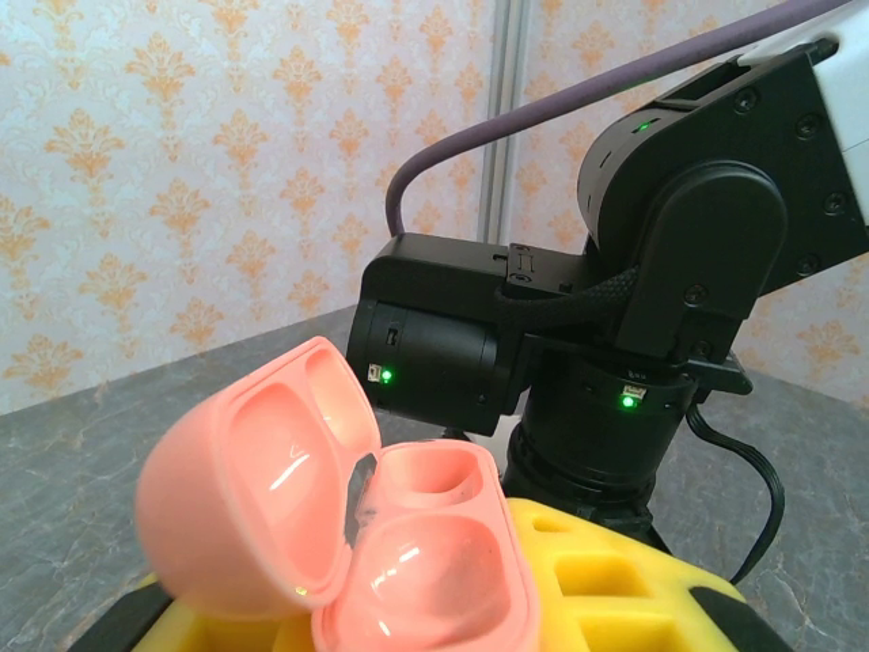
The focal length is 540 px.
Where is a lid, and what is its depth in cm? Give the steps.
Location: (300, 438)
Opposite edges: (256, 372), (350, 559)
Size in pixels = sqrt((350 - 256)^2 + (559 - 372)^2) = 209 px
Actual size: about 2.5 cm
Depth = focal length * actual size / size in pixels = 540 * 2.5 / 209 = 6.5 cm
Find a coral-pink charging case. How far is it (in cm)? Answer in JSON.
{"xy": [276, 510], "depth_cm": 5.9}
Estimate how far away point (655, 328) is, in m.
0.152
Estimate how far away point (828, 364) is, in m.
0.614
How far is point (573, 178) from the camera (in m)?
0.773
